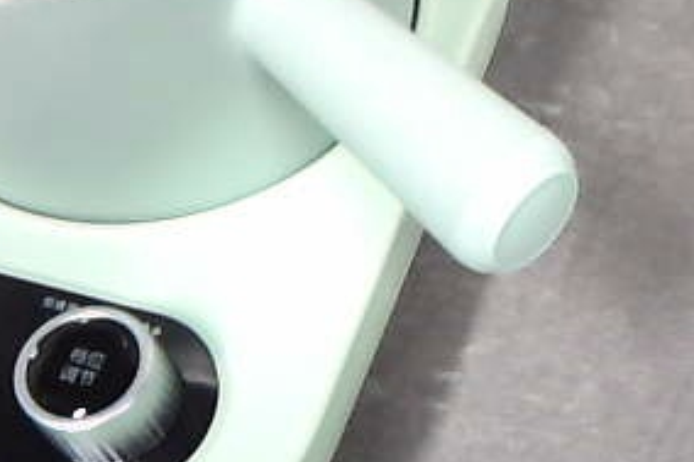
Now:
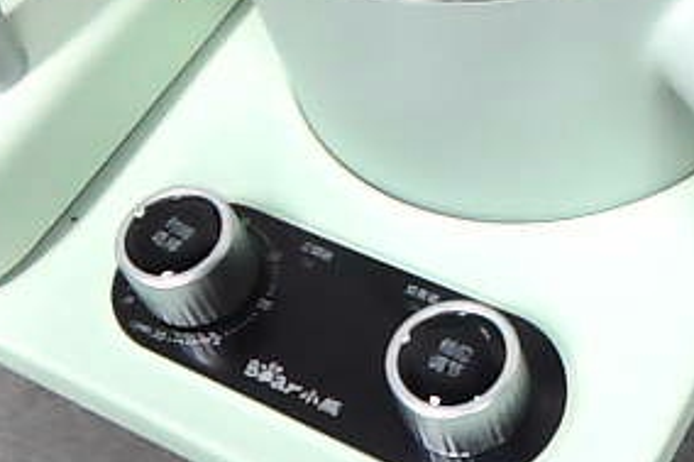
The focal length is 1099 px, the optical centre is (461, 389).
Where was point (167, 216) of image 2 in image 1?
out of view
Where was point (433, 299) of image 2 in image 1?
[68, 309]
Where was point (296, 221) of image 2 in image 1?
out of view
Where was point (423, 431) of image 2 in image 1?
[76, 446]
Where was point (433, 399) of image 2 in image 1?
[77, 412]
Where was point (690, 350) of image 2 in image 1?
[337, 326]
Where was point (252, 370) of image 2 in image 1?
out of view
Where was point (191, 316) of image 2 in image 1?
out of view
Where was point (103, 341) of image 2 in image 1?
out of view
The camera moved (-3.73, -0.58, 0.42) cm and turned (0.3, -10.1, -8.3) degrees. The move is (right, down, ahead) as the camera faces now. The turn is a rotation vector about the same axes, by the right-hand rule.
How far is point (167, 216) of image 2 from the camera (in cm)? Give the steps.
Same point in image 1: out of view, so can't triangulate
Depth by eye ≈ 29.4 cm
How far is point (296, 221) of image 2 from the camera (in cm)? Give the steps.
Same point in image 1: out of view, so can't triangulate
Depth by eye ≈ 31.5 cm
